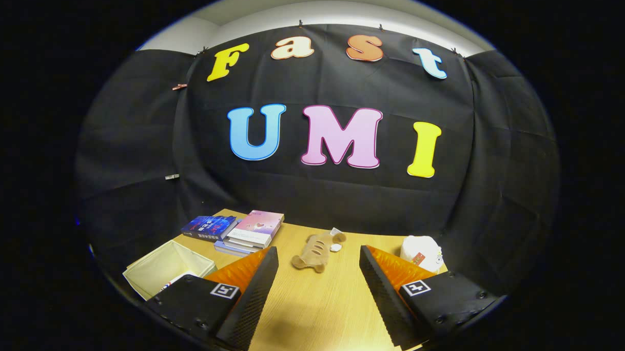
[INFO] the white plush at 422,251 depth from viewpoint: 38.2 centimetres.
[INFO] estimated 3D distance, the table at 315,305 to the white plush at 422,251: 36.2 centimetres.
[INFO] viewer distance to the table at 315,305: 31.4 centimetres.
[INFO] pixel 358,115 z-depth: 68.9 centimetres.
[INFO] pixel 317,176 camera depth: 78.7 centimetres.
